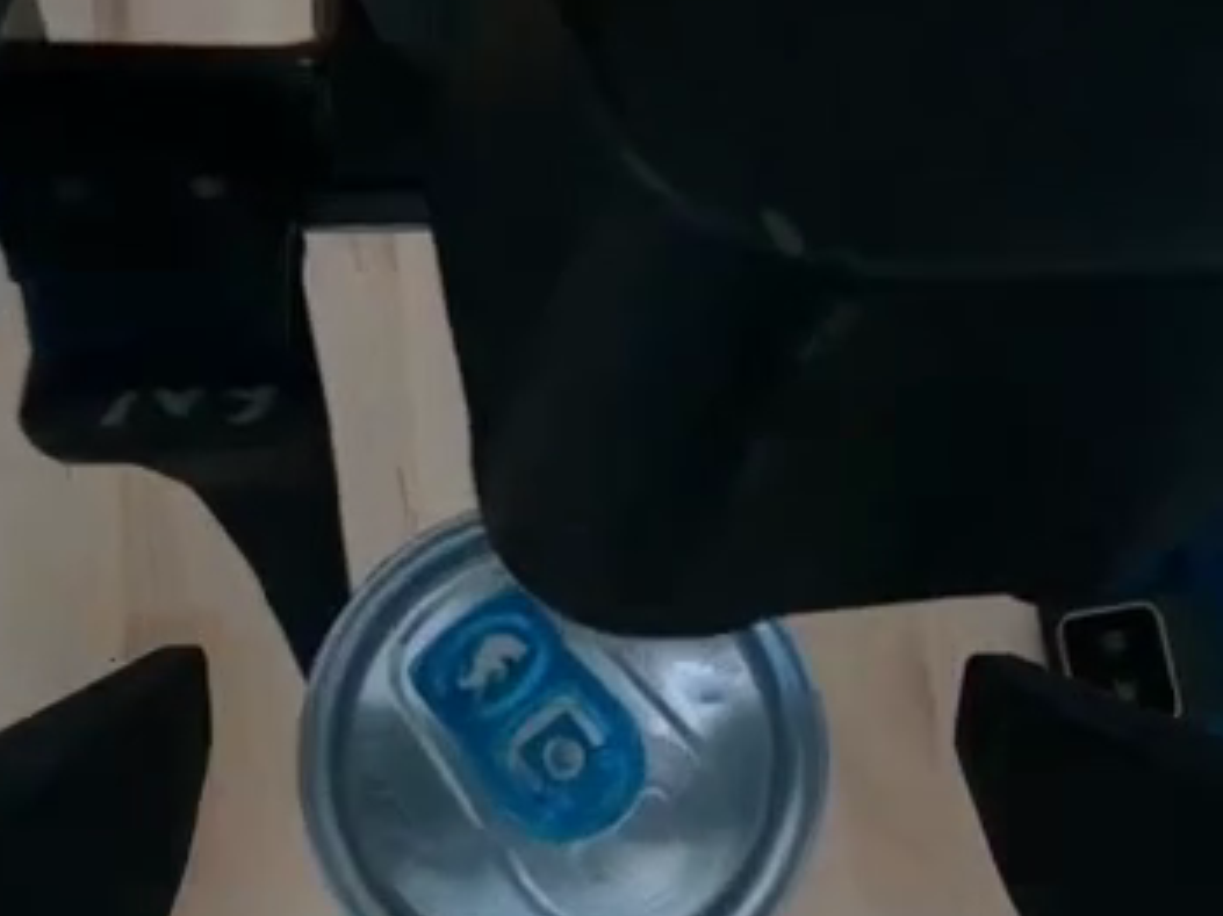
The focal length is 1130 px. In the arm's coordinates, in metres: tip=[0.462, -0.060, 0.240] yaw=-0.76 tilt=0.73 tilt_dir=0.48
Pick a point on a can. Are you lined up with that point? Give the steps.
Can: pixel (566, 774)
Spot straight below the gripper: (617, 716)
Gap right in the picture ~ -0.003 m
Gap up in the picture ~ -0.006 m
Picture right, in the arm's axes = (cos(yaw), sin(yaw)) = (cos(-0.76), sin(-0.76)) = (0.725, -0.689)
Picture up, in the arm's axes = (-sin(yaw), cos(yaw)) = (0.689, 0.725)
Move = gap right * picture right + gap up * picture up = -0.003 * (0.725, -0.689) + (-0.006) * (0.689, 0.725) = (-0.006, -0.002) m
New position = tip + move = (0.462, -0.060) + (-0.006, -0.002) = (0.456, -0.062) m
Distance to move = sqrt((-0.006)**2 + (-0.002)**2) = 0.006 m
Lined up (within 0.02 m)? 0.006 < 0.02, so yes
